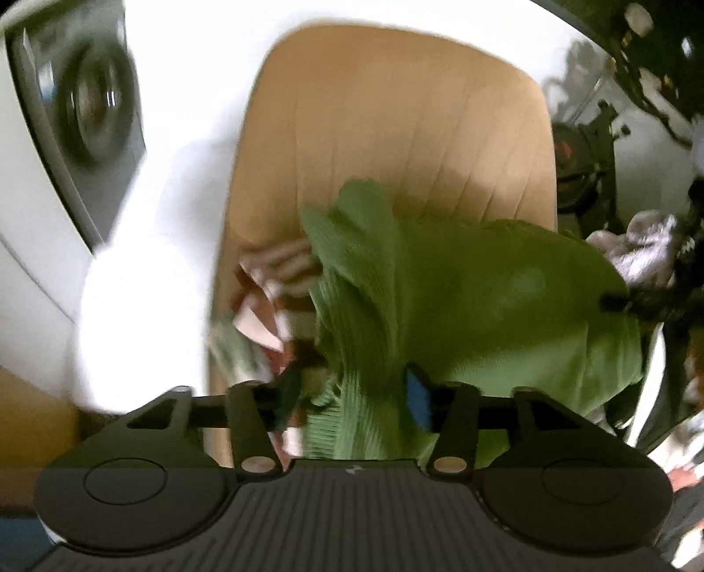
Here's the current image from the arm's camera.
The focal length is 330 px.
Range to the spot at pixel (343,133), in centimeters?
Approx. 33.2 centimetres.
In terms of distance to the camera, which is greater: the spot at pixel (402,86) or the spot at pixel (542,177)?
The spot at pixel (542,177).
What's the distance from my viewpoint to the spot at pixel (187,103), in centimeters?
Approx. 92.6 centimetres.
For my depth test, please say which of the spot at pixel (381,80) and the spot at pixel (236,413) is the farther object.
The spot at pixel (381,80).
